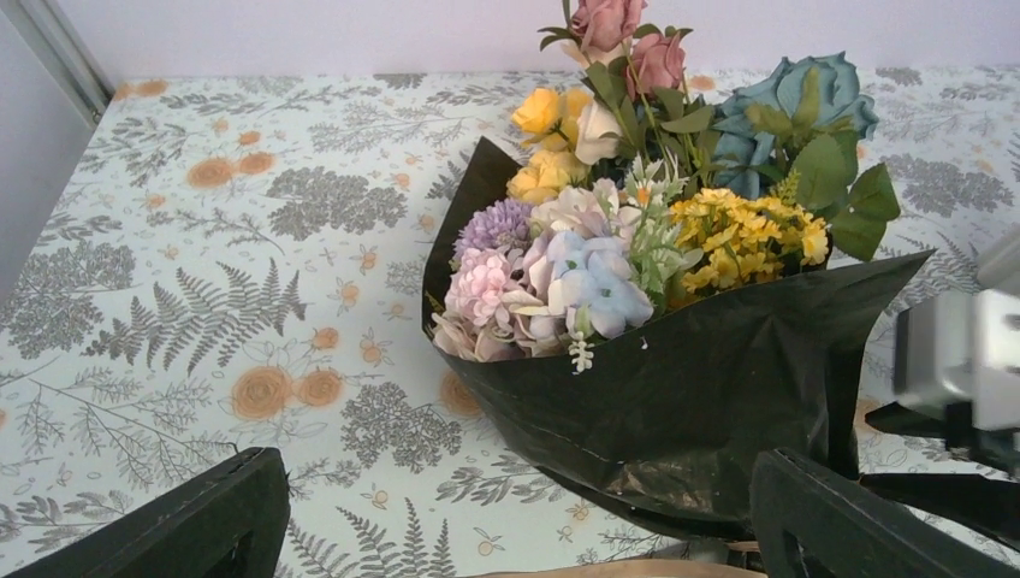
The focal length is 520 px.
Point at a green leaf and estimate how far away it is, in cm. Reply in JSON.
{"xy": [872, 195], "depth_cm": 31.9}
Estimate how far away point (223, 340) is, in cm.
38.4
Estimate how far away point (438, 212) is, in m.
0.47
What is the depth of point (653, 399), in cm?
24.4
